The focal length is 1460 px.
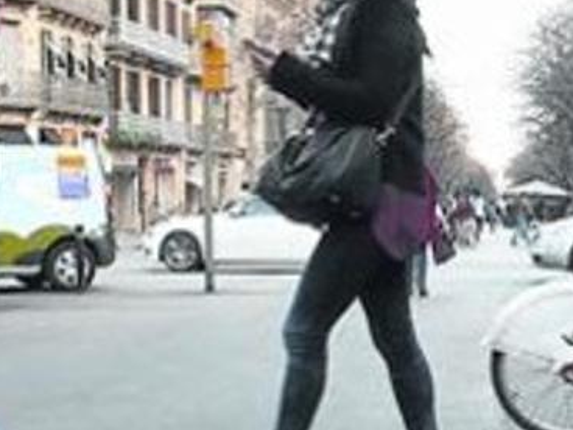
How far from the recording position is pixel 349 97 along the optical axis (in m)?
4.39

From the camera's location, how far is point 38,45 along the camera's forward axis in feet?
185

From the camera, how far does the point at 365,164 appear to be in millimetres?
4395

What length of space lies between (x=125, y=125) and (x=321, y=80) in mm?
65115

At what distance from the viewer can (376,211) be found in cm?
447

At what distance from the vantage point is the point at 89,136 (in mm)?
61647

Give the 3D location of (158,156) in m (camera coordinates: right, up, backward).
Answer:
(-6.49, 2.97, -76.19)

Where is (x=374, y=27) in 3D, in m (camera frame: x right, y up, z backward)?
(0.27, 0.57, -4.44)

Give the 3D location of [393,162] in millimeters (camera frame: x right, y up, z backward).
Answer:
(333, 162, -4538)

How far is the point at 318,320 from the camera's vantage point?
4.58m

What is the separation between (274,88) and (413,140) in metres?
0.52

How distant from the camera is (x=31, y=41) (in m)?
55.9

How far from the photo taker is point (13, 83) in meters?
55.0

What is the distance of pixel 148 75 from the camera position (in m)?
75.0
